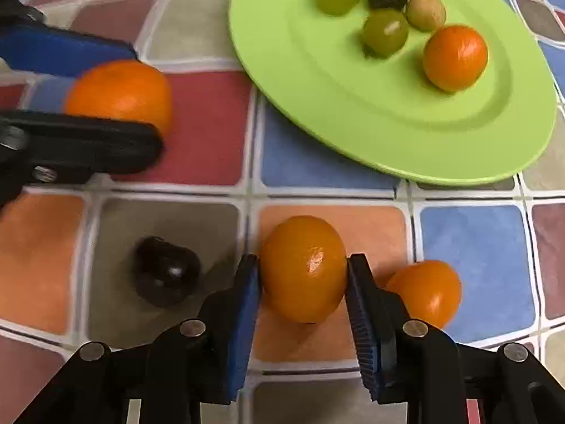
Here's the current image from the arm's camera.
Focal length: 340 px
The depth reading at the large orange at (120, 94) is 9 cm.
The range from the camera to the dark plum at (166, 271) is 12 cm.
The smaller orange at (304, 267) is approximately 3 cm in width.
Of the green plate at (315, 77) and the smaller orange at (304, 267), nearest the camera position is the smaller orange.
